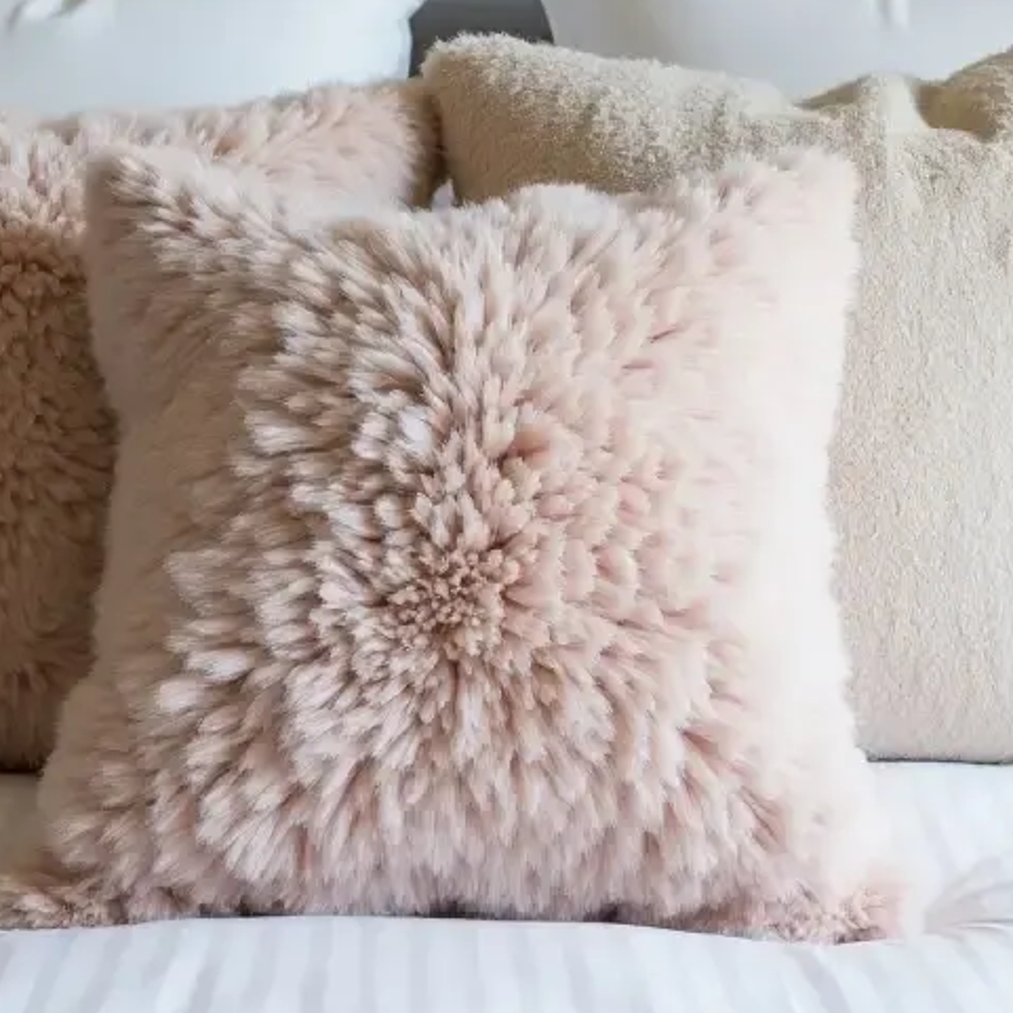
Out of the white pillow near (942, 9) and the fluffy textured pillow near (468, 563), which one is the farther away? the white pillow
